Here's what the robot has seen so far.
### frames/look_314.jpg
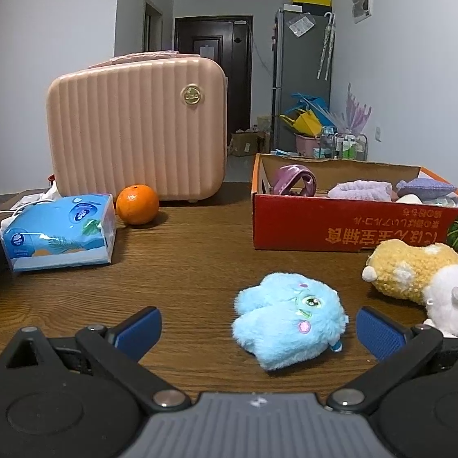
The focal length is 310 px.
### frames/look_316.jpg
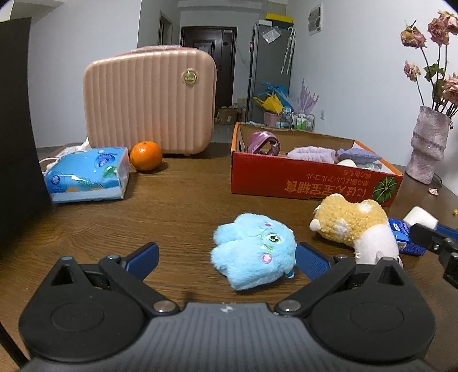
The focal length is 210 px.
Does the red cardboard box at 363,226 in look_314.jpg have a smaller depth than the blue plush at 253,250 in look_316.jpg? Nope.
